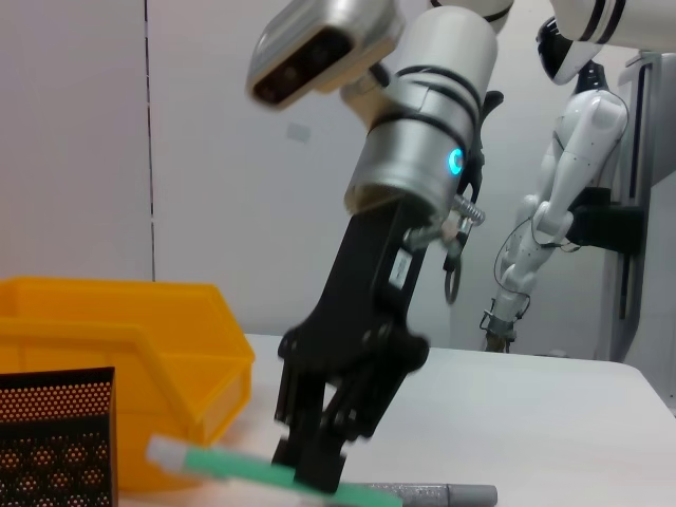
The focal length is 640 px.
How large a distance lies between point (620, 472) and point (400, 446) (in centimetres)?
16.2

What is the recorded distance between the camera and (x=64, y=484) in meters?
0.30

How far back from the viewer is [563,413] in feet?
1.93

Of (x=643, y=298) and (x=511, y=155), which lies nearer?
(x=643, y=298)

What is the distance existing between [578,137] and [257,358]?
1.34 m

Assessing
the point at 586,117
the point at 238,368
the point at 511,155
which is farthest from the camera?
the point at 511,155

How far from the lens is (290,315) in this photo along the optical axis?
86.0 centimetres

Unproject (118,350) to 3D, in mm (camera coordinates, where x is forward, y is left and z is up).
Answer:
(415, 136, -60)

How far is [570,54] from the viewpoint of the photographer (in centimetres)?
185.9

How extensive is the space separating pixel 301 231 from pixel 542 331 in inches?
72.48

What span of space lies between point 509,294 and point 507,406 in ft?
4.37

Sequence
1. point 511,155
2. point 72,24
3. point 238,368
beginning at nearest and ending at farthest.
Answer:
point 238,368 → point 72,24 → point 511,155

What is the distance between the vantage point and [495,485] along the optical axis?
45.7 centimetres

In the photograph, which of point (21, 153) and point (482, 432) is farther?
point (21, 153)

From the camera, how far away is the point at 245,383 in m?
0.53

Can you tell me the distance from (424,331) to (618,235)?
1212 mm

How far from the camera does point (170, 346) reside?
21.58 inches

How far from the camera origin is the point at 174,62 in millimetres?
826

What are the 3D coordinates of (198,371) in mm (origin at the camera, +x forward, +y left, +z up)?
(538, 111, -96)

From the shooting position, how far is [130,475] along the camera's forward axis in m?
0.44

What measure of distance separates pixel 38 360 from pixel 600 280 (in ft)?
7.56

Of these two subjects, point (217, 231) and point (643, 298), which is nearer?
point (217, 231)

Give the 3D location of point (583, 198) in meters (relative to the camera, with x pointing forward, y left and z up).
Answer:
(1.866, -0.727, 0.167)
